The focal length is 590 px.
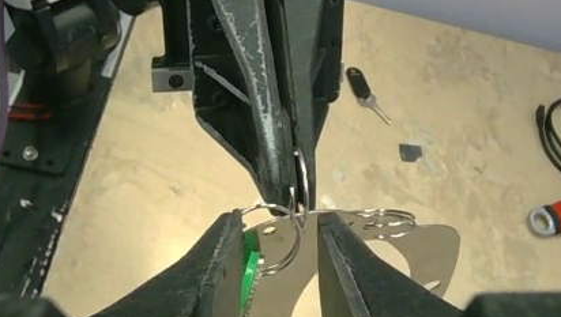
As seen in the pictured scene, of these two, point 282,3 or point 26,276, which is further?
point 26,276

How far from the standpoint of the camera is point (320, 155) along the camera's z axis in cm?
65.7

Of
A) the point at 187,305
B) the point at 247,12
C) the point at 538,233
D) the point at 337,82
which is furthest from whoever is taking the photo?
the point at 538,233

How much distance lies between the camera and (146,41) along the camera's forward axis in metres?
0.686

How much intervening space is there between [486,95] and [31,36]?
1.823 ft

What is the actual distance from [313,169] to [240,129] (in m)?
0.044

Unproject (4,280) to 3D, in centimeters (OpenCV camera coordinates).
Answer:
(-23.2, 10.2, 50.9)

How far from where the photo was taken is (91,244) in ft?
1.796

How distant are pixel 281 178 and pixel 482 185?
0.565 metres

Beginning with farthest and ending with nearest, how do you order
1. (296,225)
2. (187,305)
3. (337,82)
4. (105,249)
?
(105,249), (337,82), (296,225), (187,305)

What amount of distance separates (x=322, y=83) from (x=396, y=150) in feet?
1.503

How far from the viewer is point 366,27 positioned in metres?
0.786

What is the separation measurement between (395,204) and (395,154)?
65mm

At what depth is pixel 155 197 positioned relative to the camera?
23.06 inches

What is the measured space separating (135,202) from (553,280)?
446 mm

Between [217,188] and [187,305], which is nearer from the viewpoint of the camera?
[187,305]

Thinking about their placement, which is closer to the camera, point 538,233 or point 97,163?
point 97,163

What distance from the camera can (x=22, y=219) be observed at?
1.769ft

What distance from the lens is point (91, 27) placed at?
0.509 metres

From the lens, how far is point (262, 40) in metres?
0.186

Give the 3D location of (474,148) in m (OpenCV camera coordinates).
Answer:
(0.235, -0.012, 0.715)

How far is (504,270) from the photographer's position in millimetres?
635

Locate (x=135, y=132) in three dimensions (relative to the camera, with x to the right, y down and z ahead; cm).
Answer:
(-15.1, -2.8, 61.9)
